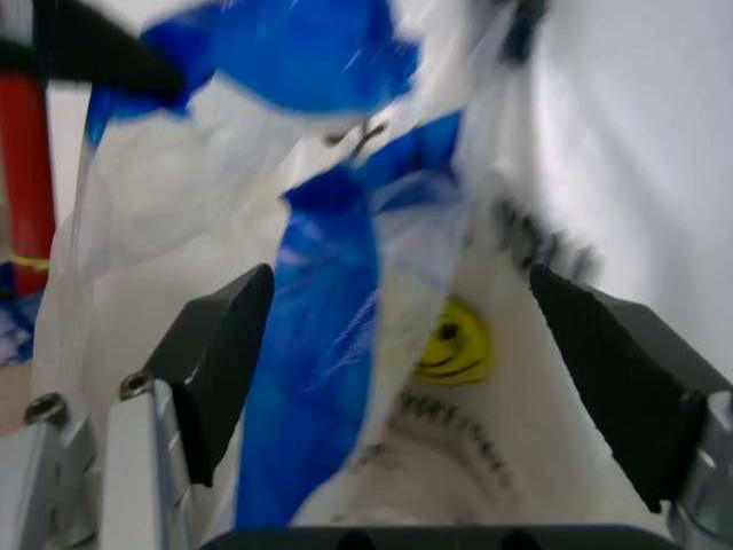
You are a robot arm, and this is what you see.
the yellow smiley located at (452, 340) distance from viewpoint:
0.29 m
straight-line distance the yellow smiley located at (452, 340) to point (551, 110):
0.14 m
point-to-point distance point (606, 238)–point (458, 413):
0.14 m
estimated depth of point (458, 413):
0.30 m
